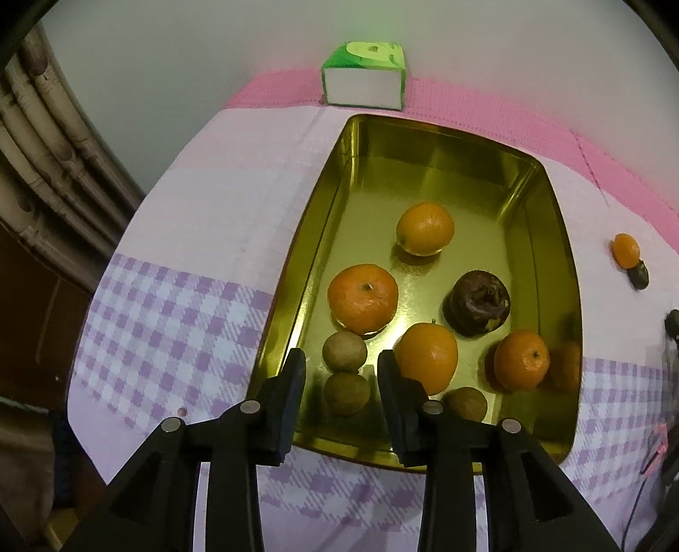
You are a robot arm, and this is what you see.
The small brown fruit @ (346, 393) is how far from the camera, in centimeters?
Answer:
12.9 cm
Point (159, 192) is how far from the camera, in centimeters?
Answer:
23.7 cm
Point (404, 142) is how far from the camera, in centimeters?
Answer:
21.0 cm
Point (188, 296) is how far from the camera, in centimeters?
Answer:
18.0 cm
